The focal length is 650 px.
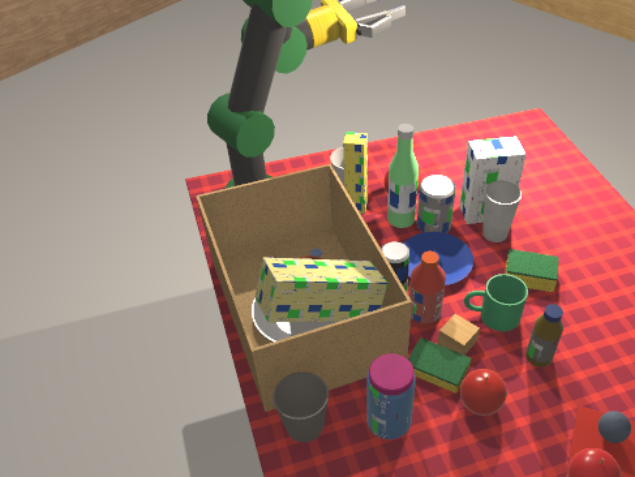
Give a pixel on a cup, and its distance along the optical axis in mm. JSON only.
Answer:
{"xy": [301, 402], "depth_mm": 1066}

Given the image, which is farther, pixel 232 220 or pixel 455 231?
pixel 455 231

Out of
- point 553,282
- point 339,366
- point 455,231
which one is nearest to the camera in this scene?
point 339,366

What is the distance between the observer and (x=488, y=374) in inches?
40.50

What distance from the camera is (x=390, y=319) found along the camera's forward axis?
103.4 centimetres

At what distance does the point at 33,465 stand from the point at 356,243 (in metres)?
1.136

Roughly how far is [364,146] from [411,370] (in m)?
0.518

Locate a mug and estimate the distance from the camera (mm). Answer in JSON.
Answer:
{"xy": [505, 293], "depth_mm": 1211}

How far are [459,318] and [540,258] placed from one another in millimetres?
232

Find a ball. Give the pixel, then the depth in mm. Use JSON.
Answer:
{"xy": [614, 426], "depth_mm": 757}

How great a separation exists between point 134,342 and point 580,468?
5.196ft

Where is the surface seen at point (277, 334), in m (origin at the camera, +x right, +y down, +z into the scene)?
(-0.072, 0.174, 1.186)

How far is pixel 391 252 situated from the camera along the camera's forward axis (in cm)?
115.4

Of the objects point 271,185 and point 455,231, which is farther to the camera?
point 455,231

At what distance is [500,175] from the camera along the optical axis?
1.306 metres

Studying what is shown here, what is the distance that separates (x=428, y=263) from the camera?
109.8 centimetres

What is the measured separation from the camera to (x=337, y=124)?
2.828 m

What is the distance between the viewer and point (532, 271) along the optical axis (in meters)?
1.228

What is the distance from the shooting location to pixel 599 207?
1.408 m

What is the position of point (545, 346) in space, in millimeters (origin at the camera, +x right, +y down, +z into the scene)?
(389, 183, 1072)

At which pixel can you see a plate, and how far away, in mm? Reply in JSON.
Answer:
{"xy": [449, 253], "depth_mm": 1325}
